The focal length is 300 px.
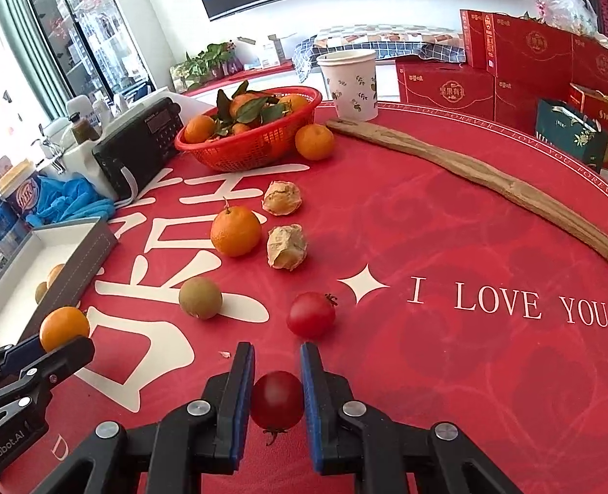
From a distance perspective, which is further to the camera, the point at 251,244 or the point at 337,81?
the point at 337,81

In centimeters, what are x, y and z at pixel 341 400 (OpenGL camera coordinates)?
(1.2, -4.7, -8.3)

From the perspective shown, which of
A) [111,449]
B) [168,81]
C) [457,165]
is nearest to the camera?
[111,449]

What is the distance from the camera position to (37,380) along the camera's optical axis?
97mm

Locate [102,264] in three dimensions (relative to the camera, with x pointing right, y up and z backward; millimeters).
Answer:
(-202, -14, -253)

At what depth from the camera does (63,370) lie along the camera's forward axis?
116 mm

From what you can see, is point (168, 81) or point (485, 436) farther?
point (168, 81)

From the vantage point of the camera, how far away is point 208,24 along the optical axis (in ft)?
4.916

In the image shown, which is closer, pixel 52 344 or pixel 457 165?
pixel 52 344

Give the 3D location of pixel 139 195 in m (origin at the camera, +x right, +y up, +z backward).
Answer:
(-0.209, 0.070, -0.342)

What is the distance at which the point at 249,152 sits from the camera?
0.900 ft

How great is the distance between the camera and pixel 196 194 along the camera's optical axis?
11.78 inches

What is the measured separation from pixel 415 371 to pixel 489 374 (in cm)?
3.9

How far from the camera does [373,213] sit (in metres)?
0.214

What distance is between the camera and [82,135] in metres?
0.288

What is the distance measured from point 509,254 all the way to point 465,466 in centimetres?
15.2

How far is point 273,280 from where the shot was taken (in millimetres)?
188

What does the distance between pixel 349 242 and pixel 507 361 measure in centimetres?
12.3

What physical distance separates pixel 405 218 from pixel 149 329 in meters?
0.193

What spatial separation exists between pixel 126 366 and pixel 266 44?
1781 mm

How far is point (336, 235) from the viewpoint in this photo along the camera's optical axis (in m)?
0.206

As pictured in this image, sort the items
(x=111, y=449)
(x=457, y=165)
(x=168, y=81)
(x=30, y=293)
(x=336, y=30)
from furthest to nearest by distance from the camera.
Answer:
1. (x=168, y=81)
2. (x=336, y=30)
3. (x=30, y=293)
4. (x=457, y=165)
5. (x=111, y=449)

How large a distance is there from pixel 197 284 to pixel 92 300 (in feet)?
0.451
